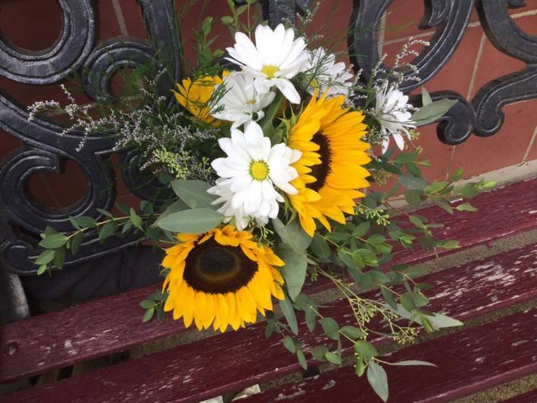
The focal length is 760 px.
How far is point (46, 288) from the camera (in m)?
0.970
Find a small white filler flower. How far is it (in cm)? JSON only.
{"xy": [252, 176], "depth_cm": 65.4}
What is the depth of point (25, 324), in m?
0.897
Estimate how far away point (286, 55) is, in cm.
69.4
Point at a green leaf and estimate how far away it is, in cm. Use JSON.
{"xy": [190, 221], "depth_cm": 67.8}
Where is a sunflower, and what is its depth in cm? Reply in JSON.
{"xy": [328, 161], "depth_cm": 69.3}
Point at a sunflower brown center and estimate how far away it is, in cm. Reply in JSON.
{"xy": [218, 268], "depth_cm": 73.3}
